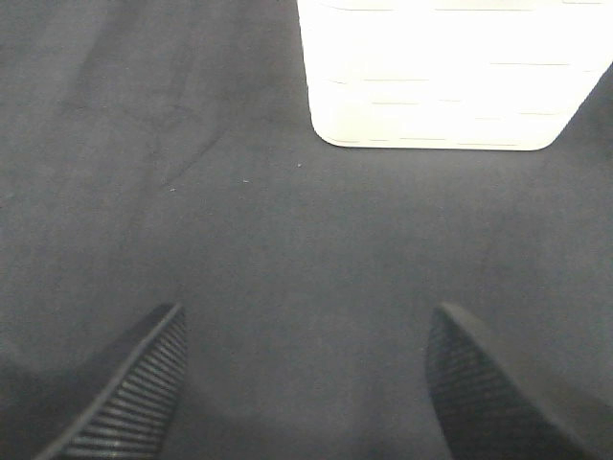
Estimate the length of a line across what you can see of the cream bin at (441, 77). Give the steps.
Actual size ≈ 21.0 cm
Opposite edges: (306, 75), (602, 75)
Size in the image = 602 − 306 = 296 px
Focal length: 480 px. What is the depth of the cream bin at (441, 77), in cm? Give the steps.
Depth = focal length × actual size ÷ size in the image = 480 × 21.0 ÷ 296 = 34.1 cm
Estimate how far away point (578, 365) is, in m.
0.319
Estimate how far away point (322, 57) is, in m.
0.342
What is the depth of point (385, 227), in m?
0.380
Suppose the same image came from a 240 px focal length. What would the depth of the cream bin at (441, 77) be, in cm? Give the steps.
Depth = focal length × actual size ÷ size in the image = 240 × 21.0 ÷ 296 = 17.0 cm
